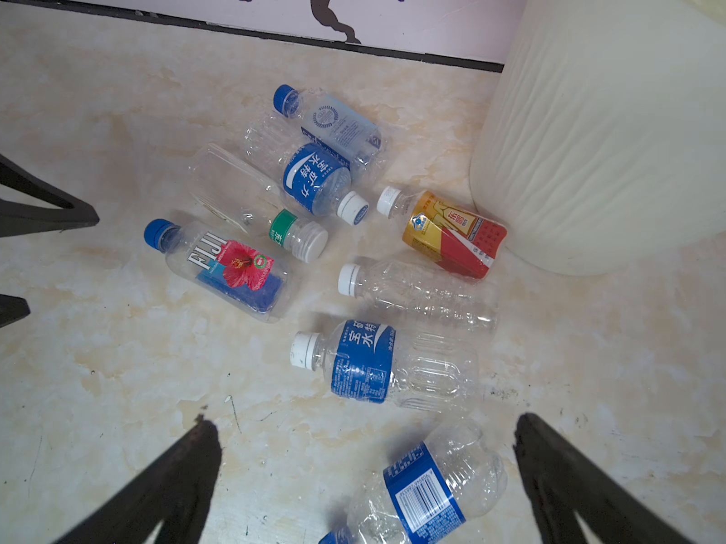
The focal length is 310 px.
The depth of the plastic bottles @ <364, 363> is 10.0 inches.
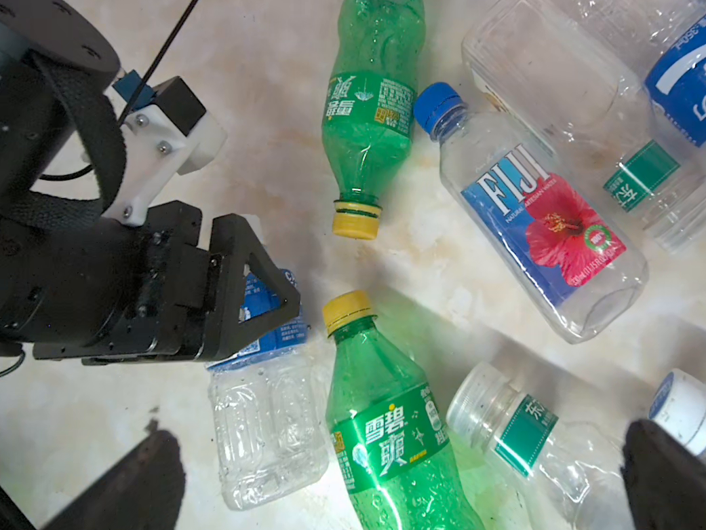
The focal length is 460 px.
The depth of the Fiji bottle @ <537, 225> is 9.2 inches.
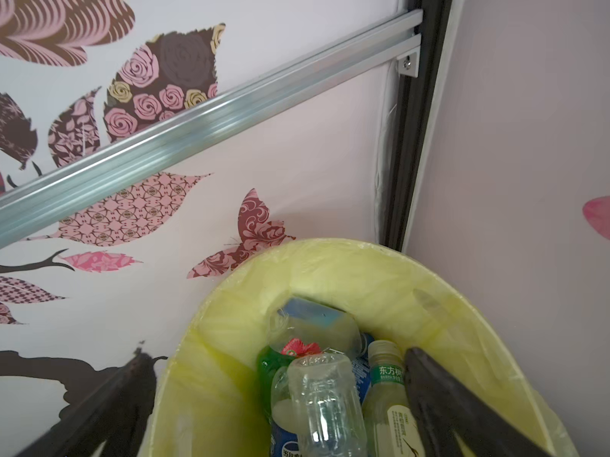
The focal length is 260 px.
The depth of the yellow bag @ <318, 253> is 11.0 inches.
